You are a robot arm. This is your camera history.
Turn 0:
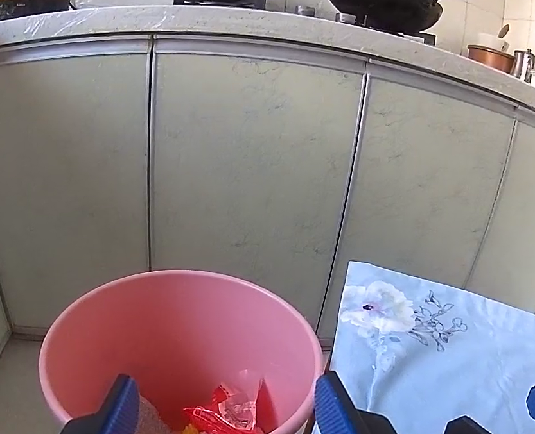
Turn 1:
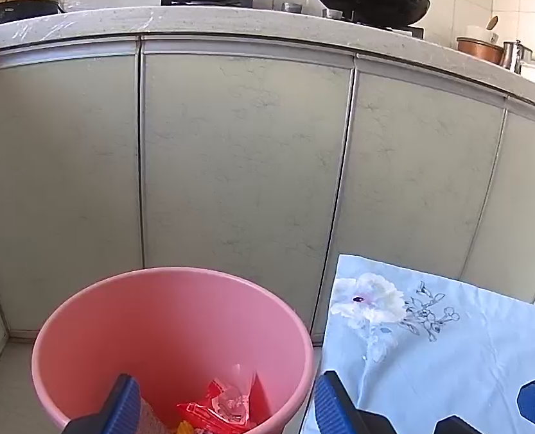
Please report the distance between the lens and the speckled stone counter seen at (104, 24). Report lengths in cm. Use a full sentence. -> The speckled stone counter seen at (104, 24) sits 59.5 cm from the camera.
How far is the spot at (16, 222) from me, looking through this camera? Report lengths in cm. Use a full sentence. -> From where the picture was taken, the spot at (16, 222) is about 71.4 cm away.
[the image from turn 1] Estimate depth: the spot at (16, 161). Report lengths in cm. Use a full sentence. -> Looking through the camera, the spot at (16, 161) is about 66.7 cm away.
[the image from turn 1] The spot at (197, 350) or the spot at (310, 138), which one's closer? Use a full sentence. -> Of the spot at (310, 138) and the spot at (197, 350), the shallower in depth is the spot at (197, 350).
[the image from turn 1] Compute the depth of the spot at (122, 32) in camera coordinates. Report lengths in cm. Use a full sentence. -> The estimated depth of the spot at (122, 32) from the camera is 61.0 cm.
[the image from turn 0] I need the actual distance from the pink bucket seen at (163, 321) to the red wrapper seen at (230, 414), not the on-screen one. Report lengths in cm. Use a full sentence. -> The actual distance between the pink bucket seen at (163, 321) and the red wrapper seen at (230, 414) is close to 11.8 cm.
